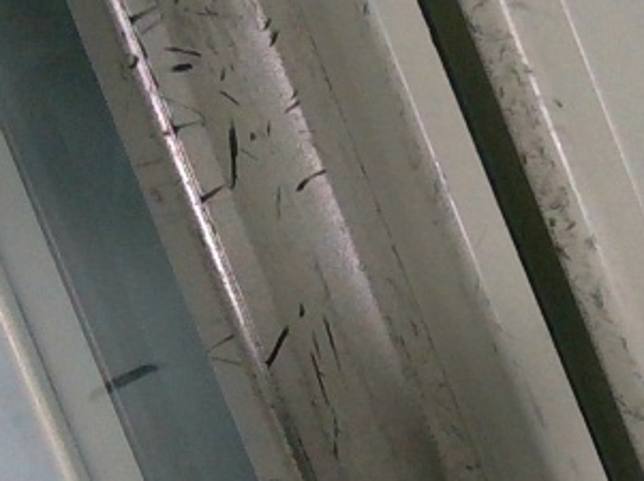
Would you say the surface at <606, 202> lies more than 0.04 m from where the camera is?
A: No B: Yes
B: Yes

How far from the camera would you say the surface at <373, 283> is?
A: 0.15 m B: 0.06 m C: 0.10 m
C: 0.10 m

Can you tell how far the surface at <257, 120> is from the camera?
A: 0.10 m B: 0.17 m
A: 0.10 m

